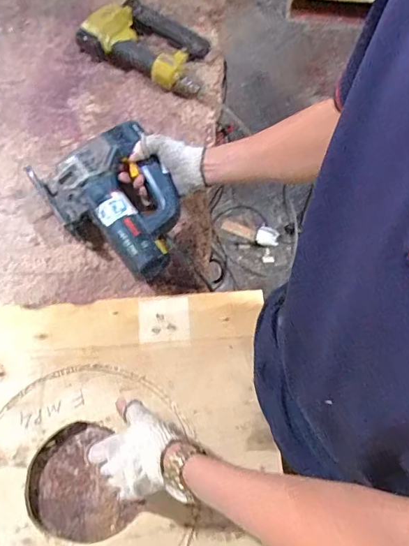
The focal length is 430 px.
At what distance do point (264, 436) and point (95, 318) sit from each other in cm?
29.6

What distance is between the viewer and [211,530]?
0.555 m

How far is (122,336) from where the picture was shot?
635mm

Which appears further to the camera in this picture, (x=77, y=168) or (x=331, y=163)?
(x=77, y=168)

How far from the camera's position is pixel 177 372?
622 mm

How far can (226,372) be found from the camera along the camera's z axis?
2.042 ft

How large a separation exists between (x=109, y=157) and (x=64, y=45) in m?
0.310

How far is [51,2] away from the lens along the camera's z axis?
2.818 ft

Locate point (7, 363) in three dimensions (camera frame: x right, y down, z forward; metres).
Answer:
(-0.284, 0.130, 0.626)

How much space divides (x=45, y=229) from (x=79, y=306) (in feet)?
0.504

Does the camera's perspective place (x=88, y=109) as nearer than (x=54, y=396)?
No

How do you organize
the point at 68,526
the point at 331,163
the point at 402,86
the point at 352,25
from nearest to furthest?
the point at 402,86
the point at 331,163
the point at 68,526
the point at 352,25

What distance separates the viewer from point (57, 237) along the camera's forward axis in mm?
709

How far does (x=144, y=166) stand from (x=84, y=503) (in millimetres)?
488

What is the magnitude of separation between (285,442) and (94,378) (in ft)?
0.914

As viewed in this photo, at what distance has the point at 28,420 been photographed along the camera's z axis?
0.597 meters

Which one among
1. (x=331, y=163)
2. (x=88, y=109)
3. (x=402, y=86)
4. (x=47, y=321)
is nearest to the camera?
(x=402, y=86)

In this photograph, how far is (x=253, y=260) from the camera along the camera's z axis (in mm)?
1454

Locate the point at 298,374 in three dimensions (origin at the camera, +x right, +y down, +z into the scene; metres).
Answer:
(0.091, 0.099, 0.416)

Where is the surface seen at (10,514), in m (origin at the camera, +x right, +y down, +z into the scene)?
(-0.252, 0.313, 0.560)

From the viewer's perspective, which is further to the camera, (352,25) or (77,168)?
(352,25)

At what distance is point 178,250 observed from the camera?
2.126ft

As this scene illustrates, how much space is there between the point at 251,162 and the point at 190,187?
0.401 ft
